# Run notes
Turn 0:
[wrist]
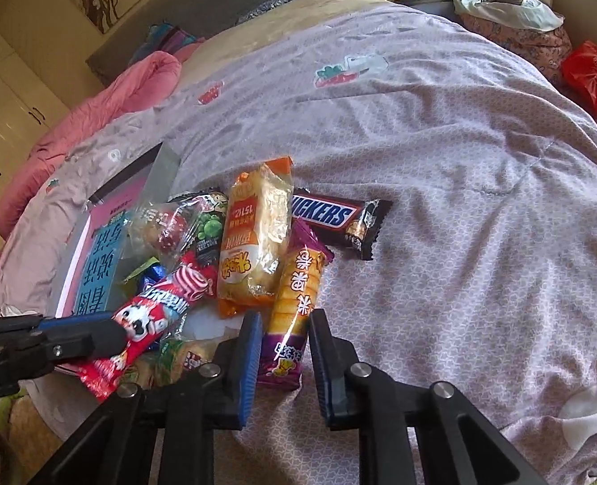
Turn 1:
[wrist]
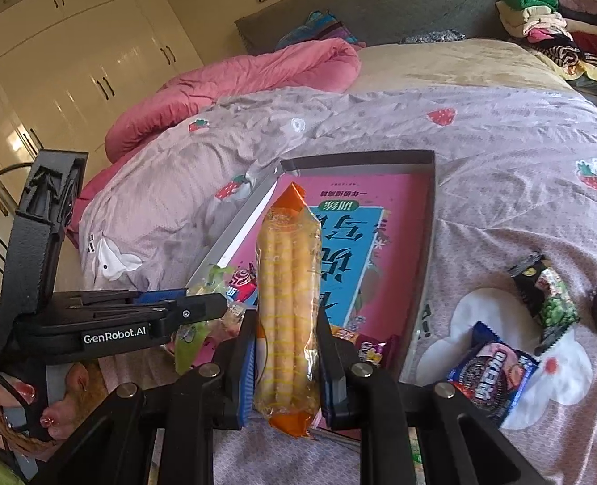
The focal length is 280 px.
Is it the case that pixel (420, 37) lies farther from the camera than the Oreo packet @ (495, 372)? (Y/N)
Y.
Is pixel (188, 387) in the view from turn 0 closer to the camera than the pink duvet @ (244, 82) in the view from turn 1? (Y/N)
Y.
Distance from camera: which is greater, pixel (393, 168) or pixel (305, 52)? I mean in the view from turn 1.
Pixel (305, 52).
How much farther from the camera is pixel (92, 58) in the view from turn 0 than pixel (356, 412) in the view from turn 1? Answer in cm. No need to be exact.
141 centimeters.
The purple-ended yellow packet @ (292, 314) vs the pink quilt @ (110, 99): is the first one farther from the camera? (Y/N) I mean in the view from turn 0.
N.
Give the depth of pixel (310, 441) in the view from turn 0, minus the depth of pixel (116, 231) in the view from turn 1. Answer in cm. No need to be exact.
-27 centimeters.
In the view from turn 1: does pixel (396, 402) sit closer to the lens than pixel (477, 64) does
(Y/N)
Y.
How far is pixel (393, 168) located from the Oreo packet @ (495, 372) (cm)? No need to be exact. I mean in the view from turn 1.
About 26 centimeters.
